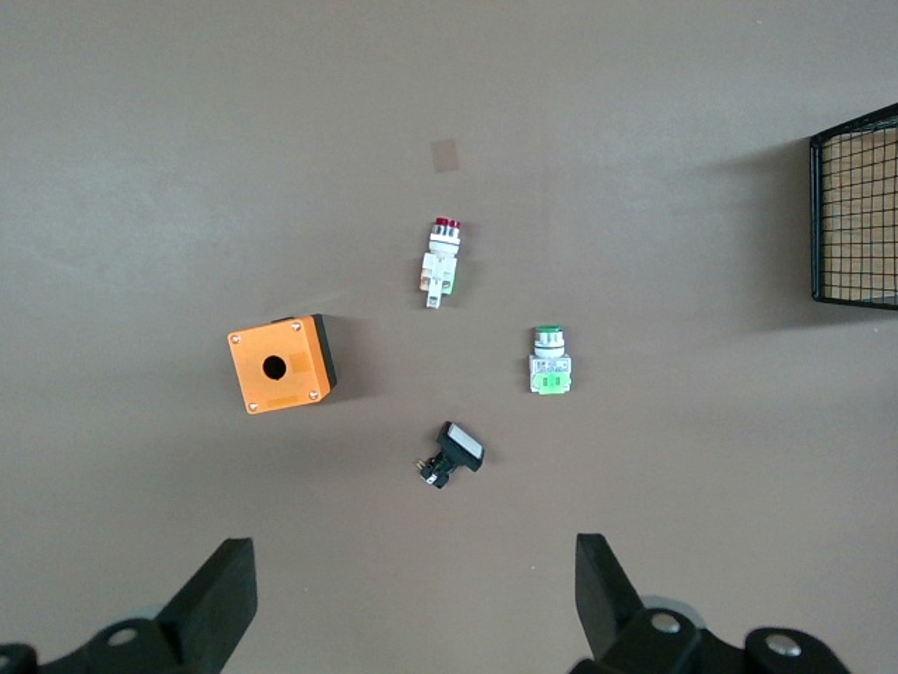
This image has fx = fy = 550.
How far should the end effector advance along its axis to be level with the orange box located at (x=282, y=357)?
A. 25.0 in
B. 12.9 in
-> B. 12.9 in
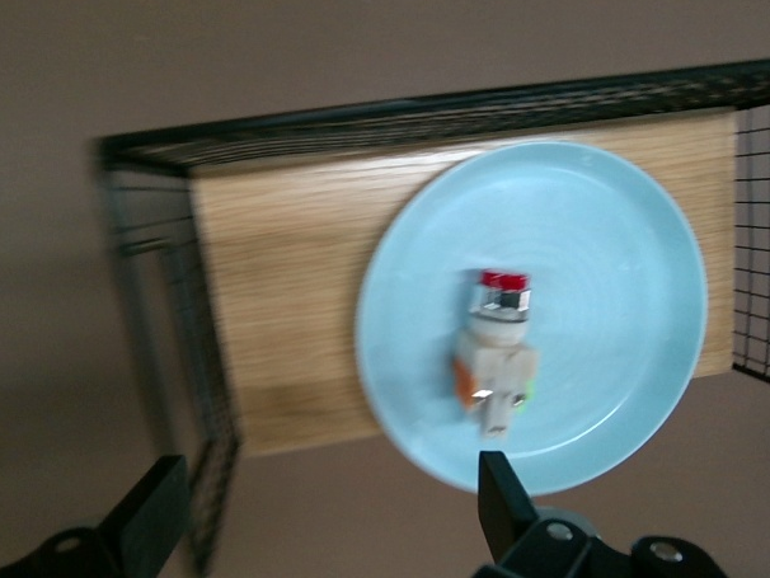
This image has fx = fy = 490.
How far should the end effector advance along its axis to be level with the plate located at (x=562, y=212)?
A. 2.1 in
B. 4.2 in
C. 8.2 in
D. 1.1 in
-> B. 4.2 in
